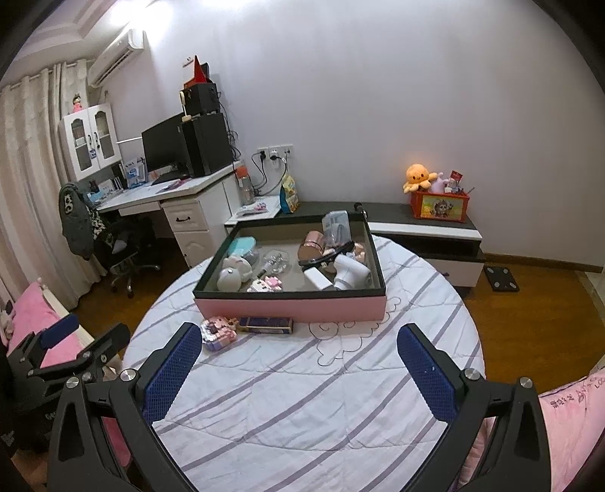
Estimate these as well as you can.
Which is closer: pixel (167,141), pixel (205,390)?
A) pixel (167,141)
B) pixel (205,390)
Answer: B
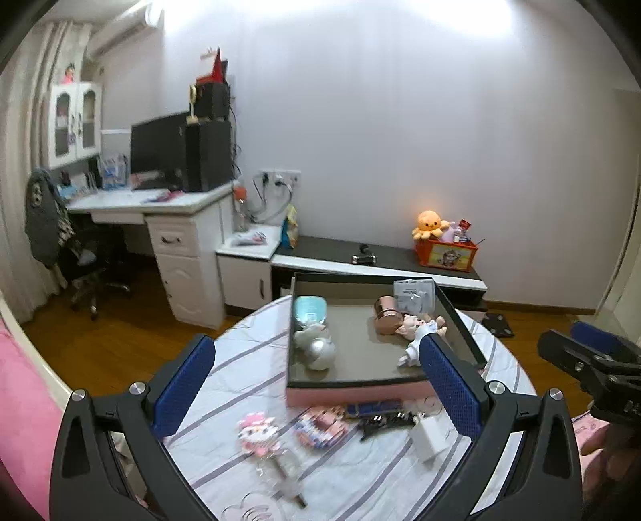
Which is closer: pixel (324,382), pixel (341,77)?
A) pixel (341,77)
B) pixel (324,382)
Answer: B
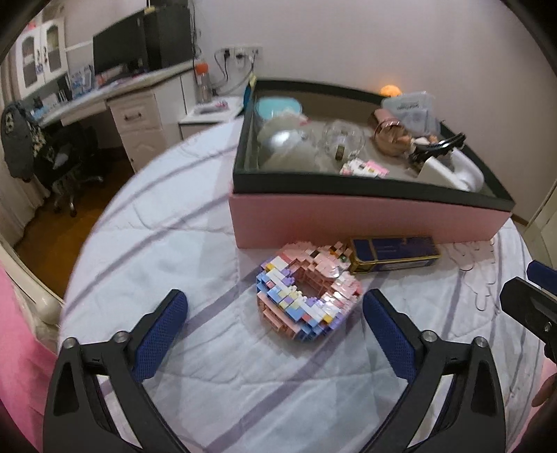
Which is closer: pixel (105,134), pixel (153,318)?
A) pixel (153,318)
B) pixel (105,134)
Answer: A
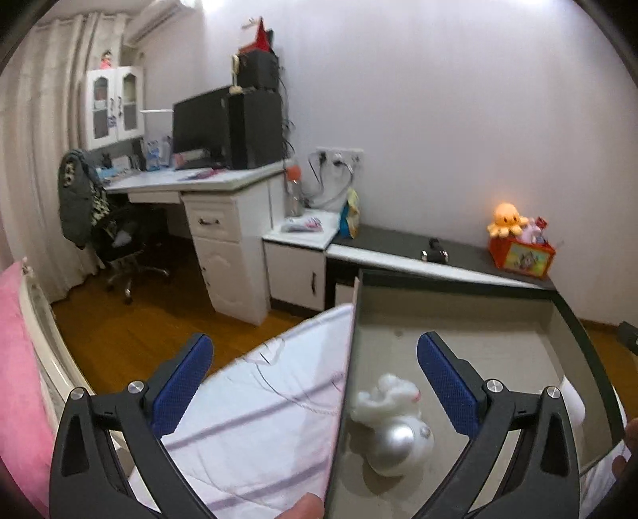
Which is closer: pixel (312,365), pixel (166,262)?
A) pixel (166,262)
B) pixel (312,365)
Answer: B
